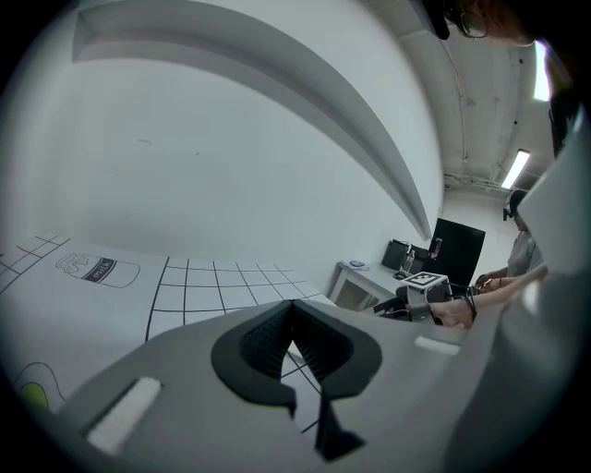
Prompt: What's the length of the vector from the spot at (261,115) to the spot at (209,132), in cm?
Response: 16.8

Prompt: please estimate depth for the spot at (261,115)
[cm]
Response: 34.8

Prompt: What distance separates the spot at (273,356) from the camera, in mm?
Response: 78

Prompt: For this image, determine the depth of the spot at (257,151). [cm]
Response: 38.1

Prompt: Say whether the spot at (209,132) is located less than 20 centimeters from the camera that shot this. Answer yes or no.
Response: no

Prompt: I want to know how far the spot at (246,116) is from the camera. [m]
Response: 0.326

